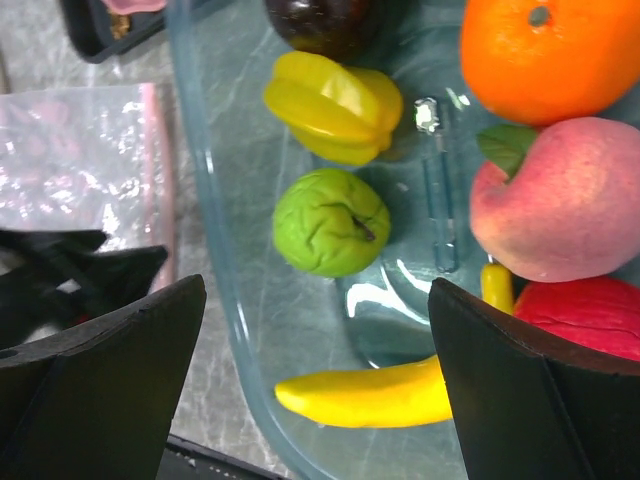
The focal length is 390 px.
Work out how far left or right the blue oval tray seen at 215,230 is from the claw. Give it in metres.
0.097 left
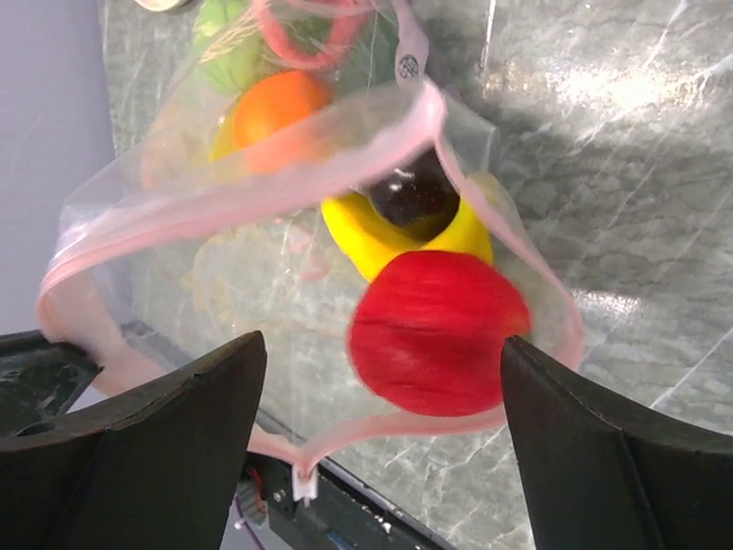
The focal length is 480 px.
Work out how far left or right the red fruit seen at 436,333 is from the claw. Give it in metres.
0.019 right
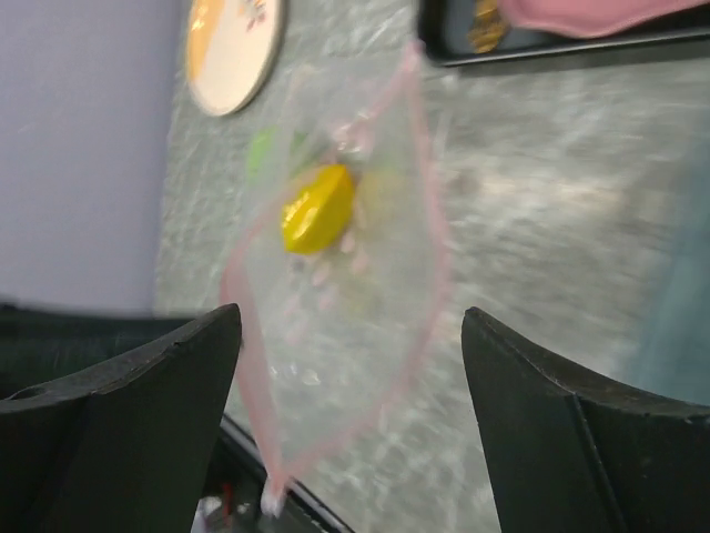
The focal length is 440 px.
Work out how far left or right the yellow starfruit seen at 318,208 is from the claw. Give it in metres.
0.035 left
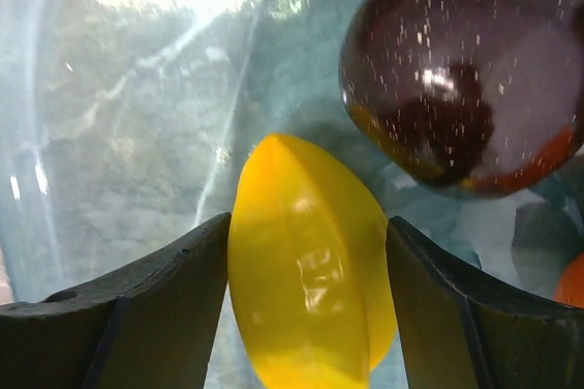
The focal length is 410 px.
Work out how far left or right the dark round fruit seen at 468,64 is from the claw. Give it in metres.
0.037 right
